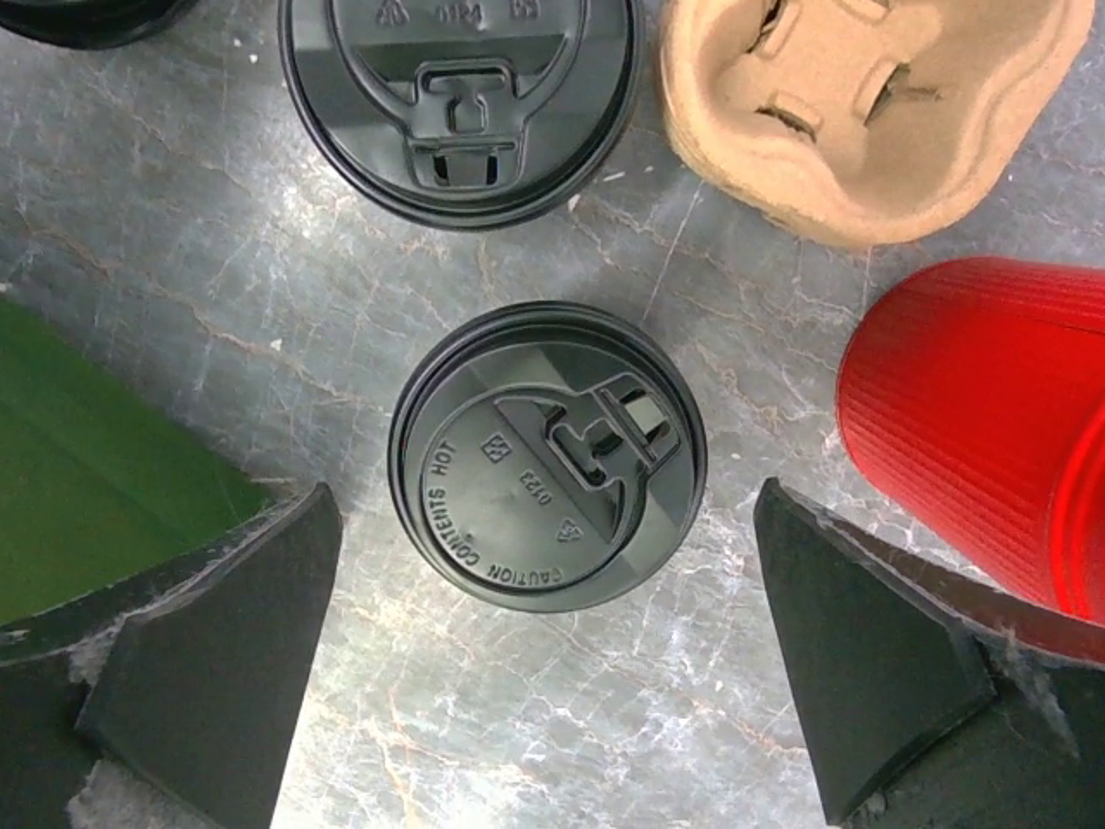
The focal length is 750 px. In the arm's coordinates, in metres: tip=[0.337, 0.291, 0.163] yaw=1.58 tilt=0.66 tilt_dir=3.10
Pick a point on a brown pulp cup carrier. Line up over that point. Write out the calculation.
Brown pulp cup carrier: pixel (855, 107)
Going straight down, the gripper lands at: (542, 438)
Error right in the picture ≈ 0.105 m
Error up in the picture ≈ 0.094 m
Picture right, in the arm's axes = (cos(yaw), sin(yaw)) = (cos(1.58), sin(1.58)) = (-0.009, 1.000)
Picture up, in the arm's axes = (-sin(yaw), cos(yaw)) = (-1.000, -0.009)
Move = error right · picture right + error up · picture up = 0.105 · (-0.009, 1.000) + 0.094 · (-1.000, -0.009) = (-0.095, 0.104) m
Goal = tip + move = (0.337, 0.291) + (-0.095, 0.104) = (0.242, 0.395) m
Distance to move = √((-0.095)² + 0.104²) = 0.141 m
Already lined up (within 0.02 m)? 0.141 ≥ 0.02, so no
